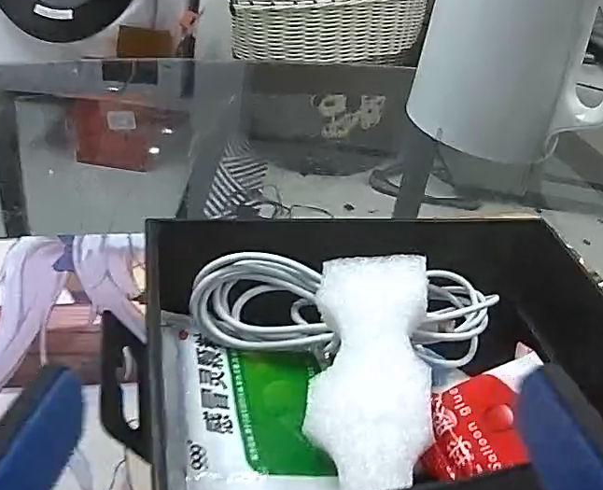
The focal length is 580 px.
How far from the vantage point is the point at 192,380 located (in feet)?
0.652

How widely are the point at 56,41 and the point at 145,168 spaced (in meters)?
1.044

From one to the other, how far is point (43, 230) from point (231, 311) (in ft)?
0.506

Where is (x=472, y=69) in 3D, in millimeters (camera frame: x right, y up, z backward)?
(143, 145, -448)

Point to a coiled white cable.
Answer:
(269, 294)

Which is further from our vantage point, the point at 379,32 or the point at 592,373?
the point at 379,32

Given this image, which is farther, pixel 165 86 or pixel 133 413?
pixel 165 86

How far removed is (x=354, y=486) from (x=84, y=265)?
193 mm

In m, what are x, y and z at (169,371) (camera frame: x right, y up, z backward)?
(-0.048, -0.046, -0.201)

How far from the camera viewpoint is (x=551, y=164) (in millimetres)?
498

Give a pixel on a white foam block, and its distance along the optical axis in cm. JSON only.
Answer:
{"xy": [369, 383], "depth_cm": 17.5}

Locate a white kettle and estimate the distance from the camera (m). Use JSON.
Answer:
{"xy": [521, 37], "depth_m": 0.416}

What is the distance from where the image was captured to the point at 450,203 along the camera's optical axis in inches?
16.04

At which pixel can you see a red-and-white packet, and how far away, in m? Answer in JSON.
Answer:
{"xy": [469, 425], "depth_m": 0.194}

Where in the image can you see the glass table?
(119, 112)

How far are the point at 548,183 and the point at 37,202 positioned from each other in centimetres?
40.4

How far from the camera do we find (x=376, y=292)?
0.192 meters

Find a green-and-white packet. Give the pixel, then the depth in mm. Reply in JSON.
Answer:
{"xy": [255, 411], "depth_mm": 199}

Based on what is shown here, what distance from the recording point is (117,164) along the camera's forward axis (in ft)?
1.249

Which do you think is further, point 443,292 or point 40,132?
point 40,132

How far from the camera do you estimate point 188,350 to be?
213 millimetres

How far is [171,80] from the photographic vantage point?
513mm

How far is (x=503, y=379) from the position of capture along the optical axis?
20.5 cm
